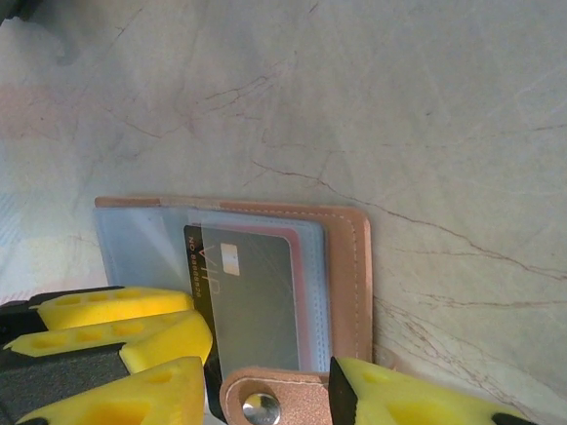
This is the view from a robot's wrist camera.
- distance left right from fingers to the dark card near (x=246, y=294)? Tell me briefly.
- About 0.7 centimetres left, I think.
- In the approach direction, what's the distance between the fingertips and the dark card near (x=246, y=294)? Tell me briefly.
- Looks like 4.1 centimetres.
